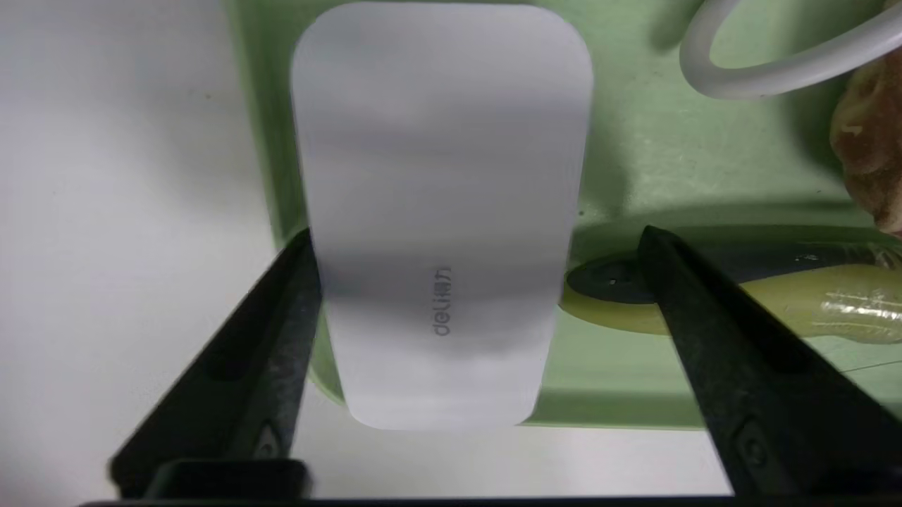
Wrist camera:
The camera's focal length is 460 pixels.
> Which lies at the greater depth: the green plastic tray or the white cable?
The green plastic tray
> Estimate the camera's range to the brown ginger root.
9.9 cm
